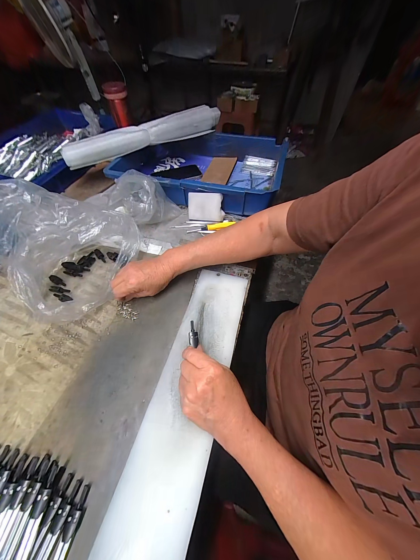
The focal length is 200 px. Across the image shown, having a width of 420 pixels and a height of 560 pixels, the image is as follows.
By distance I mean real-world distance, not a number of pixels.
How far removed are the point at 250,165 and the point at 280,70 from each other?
121.8cm

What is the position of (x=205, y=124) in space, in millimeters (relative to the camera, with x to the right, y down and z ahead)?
(-13, -446, 581)

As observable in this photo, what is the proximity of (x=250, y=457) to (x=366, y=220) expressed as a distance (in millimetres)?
272

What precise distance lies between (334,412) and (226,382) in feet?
0.363

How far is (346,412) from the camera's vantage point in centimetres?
17.9

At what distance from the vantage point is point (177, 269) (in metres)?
0.356

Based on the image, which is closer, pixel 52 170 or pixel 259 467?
pixel 259 467

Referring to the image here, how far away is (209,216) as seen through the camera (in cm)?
47.7

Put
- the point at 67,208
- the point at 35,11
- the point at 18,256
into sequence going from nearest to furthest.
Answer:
the point at 18,256 → the point at 67,208 → the point at 35,11

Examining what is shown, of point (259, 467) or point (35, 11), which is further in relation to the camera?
point (35, 11)

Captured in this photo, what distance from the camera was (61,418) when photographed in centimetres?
27.5

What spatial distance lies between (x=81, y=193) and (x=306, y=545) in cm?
74.6

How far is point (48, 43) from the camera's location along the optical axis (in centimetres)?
115.5

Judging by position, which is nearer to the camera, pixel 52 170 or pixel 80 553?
pixel 80 553

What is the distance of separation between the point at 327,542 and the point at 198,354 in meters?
0.197

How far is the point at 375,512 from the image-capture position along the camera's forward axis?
153 mm

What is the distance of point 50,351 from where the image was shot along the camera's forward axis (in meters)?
0.325

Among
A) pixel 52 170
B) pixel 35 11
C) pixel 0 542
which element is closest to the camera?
pixel 0 542

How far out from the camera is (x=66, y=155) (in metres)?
0.477

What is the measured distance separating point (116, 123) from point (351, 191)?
68.0 centimetres

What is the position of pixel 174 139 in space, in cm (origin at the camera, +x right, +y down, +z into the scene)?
(-9.9, -38.8, 56.0)

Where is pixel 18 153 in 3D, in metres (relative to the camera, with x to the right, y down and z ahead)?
(-0.492, -0.325, 0.521)

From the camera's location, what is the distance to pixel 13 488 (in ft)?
0.727
